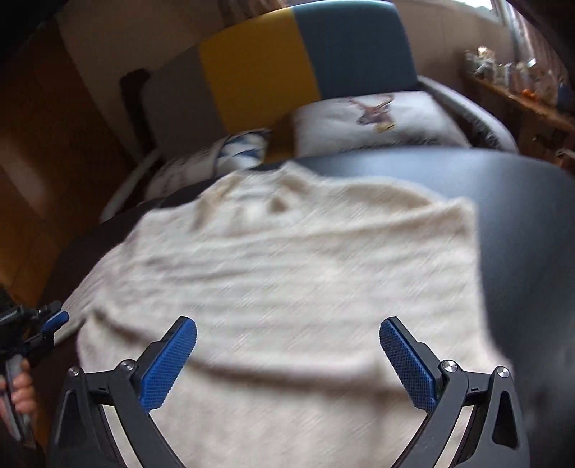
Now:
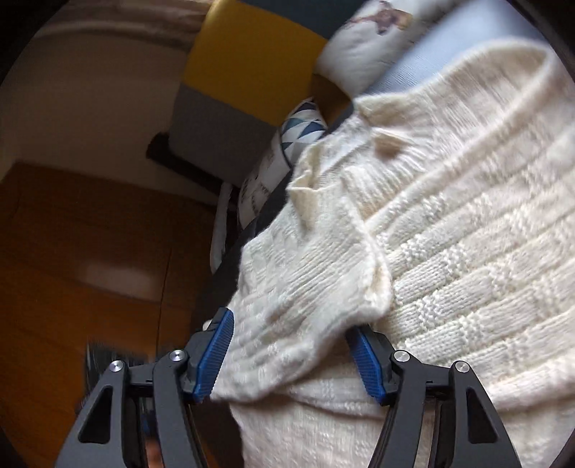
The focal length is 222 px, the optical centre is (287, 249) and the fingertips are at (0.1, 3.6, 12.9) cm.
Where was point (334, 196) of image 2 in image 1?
[226, 215]
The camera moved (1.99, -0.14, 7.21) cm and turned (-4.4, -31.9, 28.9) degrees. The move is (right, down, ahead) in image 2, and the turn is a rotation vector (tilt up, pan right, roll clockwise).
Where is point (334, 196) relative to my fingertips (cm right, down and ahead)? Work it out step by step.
Match in image 1: (226, 215)
Lens distortion: too large to triangulate
Estimated depth ≈ 16.9 cm
Right of the camera ≈ 3.7 cm
Down from the camera ≈ -4.3 cm
Offset = (right, down, depth) - fingertips = (3.7, -4.3, 16.9) - (0.1, 3.6, 12.9) = (3.6, -7.9, 4.0) cm
Between the fingers? no
